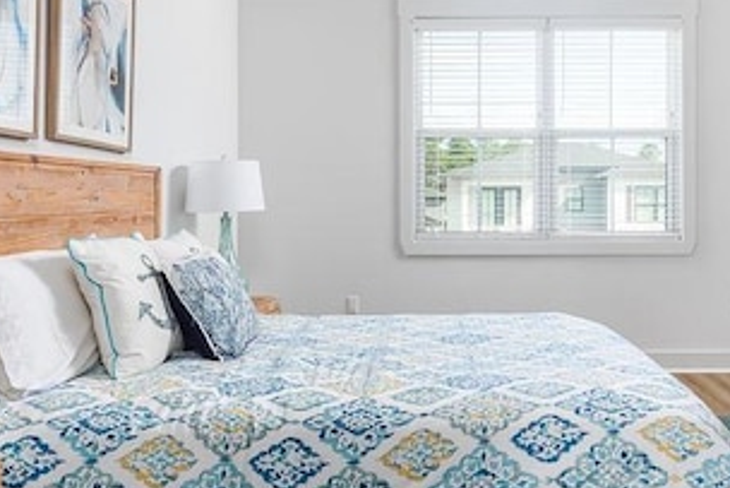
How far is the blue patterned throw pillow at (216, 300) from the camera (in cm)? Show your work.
Edges: (194, 254), (231, 360)
Actual size ≈ 35.9 cm
Size in the image = √((231 − 194)² + (360 − 254)²) = 112 px
Focal length ≈ 730 px
Depth = focal length × actual size / size in the image = 730 × 35.9 / 112 = 234.0 cm
